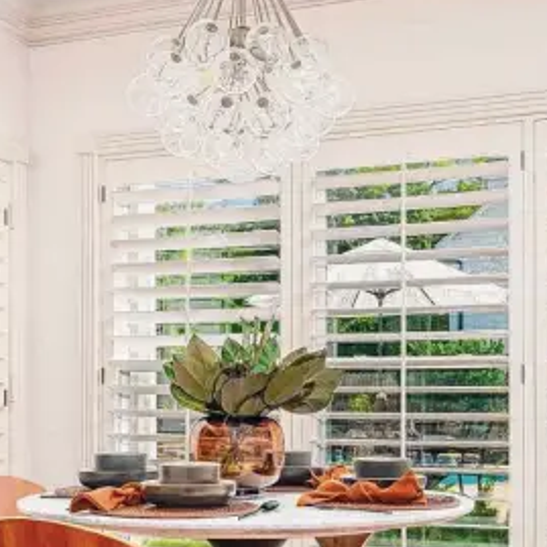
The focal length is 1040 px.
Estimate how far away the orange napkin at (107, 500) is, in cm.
221.3
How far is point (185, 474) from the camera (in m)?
2.299
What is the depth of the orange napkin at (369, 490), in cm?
233.6
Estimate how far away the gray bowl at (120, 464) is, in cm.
263.3
